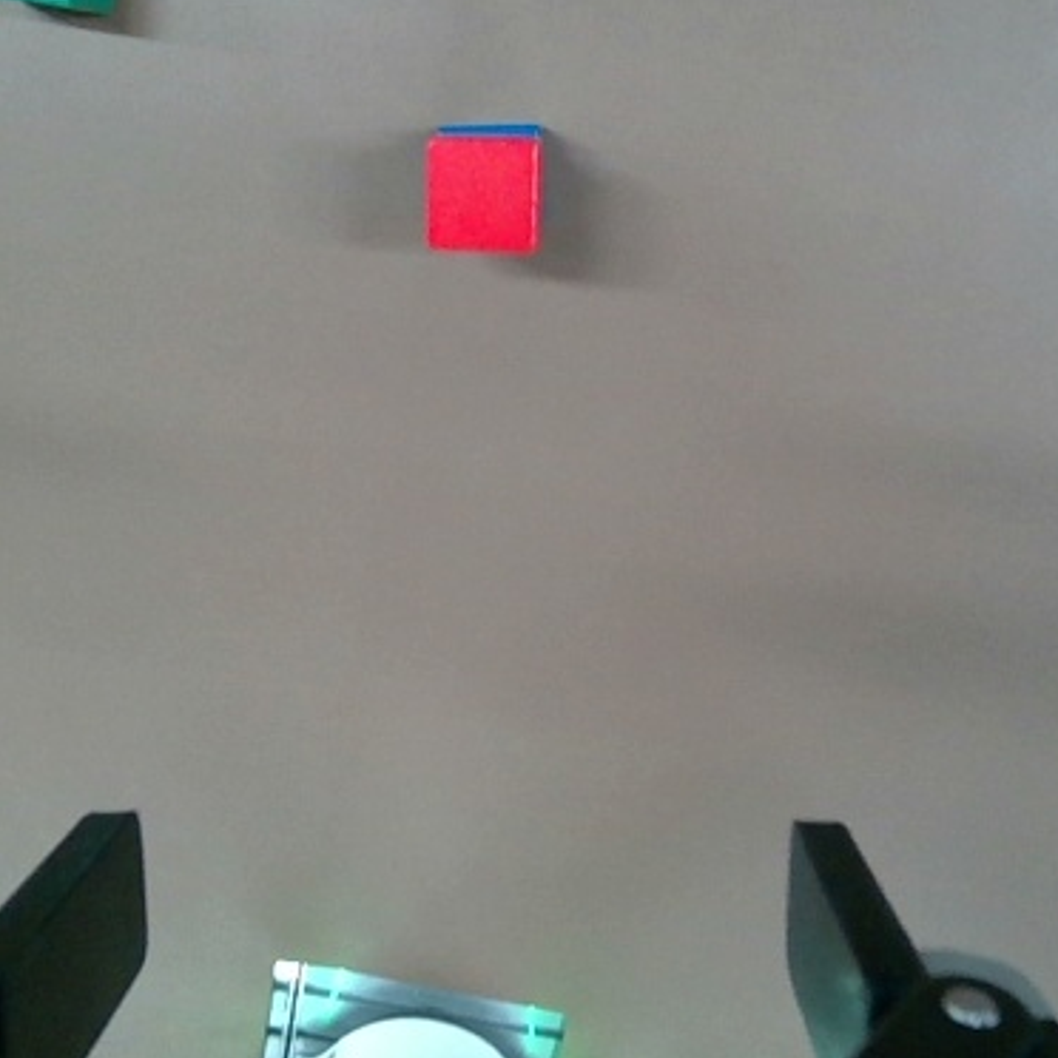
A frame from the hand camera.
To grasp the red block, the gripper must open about 0.052 metres.
